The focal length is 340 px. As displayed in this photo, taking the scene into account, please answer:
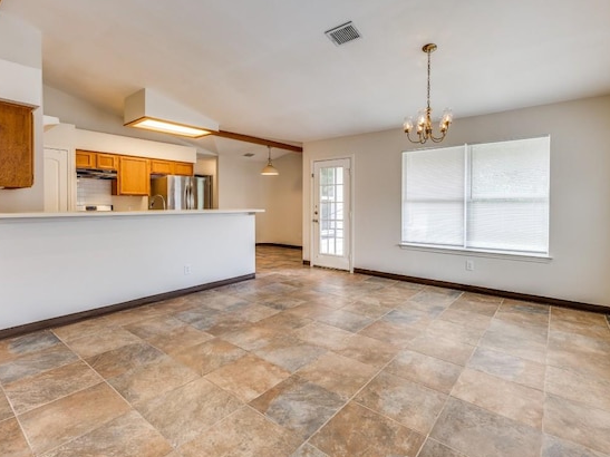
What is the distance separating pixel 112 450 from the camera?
5.18ft

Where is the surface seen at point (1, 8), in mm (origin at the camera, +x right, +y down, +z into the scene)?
(-3007, -2179, 3193)

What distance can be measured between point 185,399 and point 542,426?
2035mm

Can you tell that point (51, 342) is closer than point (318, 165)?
Yes

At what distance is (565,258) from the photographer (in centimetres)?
409

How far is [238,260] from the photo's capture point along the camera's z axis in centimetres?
517

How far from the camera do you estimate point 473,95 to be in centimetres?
401

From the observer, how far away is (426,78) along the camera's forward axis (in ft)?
12.4

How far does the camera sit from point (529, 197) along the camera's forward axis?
14.0 ft

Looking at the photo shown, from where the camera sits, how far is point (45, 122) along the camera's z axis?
4.17m

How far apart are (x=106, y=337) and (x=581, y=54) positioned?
4946 mm

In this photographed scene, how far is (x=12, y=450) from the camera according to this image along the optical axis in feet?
5.12

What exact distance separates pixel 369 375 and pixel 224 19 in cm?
325

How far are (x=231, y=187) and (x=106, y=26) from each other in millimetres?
5457

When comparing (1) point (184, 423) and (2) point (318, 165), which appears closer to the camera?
(1) point (184, 423)

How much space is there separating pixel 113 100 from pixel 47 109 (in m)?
1.10

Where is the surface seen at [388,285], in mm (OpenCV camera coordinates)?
(1228, 852, 5036)

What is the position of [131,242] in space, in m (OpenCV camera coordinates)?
(-2.04, 0.16, 3.84)

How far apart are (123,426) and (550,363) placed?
2985 millimetres

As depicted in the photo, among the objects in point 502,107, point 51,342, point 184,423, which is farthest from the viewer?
point 502,107

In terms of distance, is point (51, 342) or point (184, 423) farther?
point (51, 342)

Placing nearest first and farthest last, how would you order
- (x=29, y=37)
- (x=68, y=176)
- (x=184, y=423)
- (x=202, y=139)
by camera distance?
1. (x=184, y=423)
2. (x=29, y=37)
3. (x=68, y=176)
4. (x=202, y=139)

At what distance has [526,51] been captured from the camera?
10.3ft
